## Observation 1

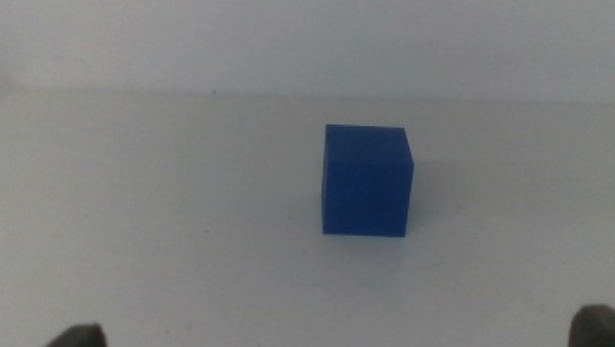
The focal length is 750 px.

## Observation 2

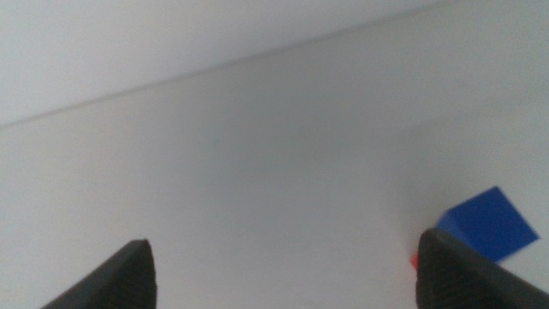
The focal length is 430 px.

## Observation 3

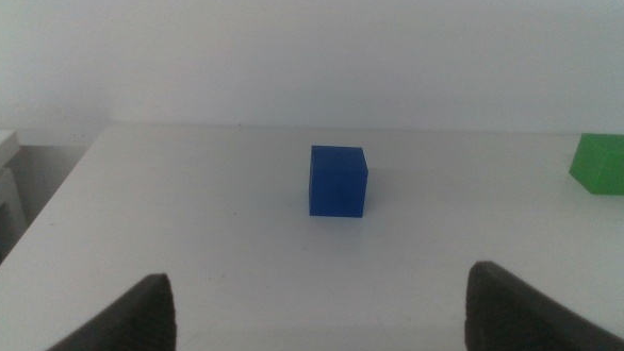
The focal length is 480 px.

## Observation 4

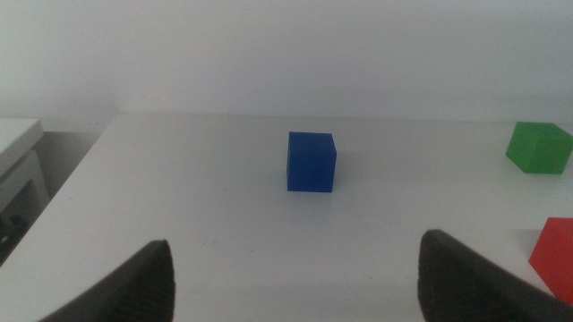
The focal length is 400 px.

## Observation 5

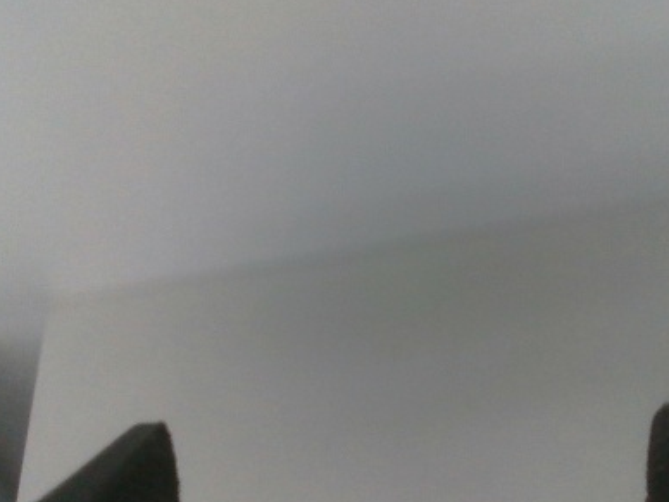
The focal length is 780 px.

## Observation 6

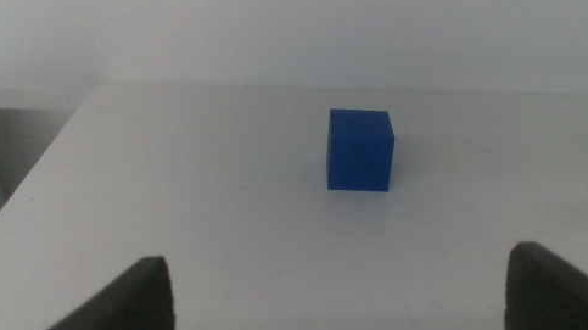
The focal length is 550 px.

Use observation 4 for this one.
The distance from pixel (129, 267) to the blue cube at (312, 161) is 34.9 cm.
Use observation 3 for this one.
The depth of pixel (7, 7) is 57.3 cm.
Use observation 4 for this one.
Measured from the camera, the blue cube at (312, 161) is 44.0 cm away.
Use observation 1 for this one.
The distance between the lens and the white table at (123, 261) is 43.6 cm.
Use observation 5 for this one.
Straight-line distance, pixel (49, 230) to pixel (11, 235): 3.1 cm.
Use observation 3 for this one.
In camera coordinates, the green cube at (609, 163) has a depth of 50.1 cm.
